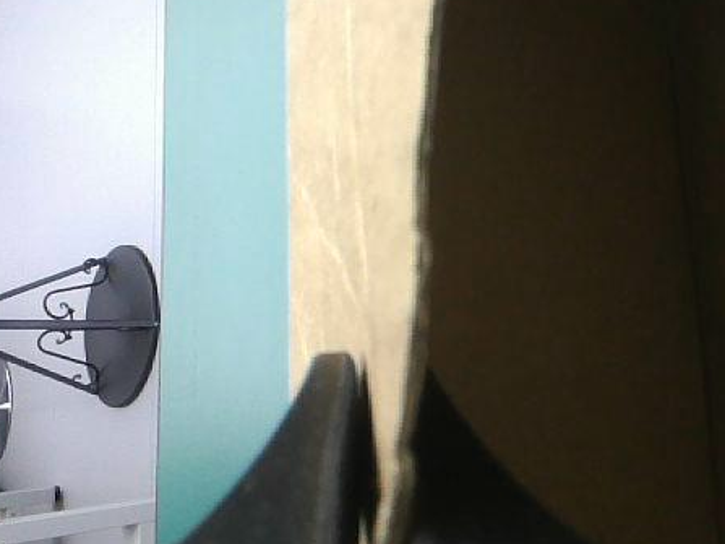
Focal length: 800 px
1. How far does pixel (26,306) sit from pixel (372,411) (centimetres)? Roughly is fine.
approx. 374 centimetres
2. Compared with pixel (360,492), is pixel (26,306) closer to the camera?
no
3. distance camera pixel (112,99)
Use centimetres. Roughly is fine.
approx. 322 centimetres
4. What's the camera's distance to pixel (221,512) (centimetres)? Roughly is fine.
approx. 8 centimetres
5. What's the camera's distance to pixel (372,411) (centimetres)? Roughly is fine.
approx. 10 centimetres
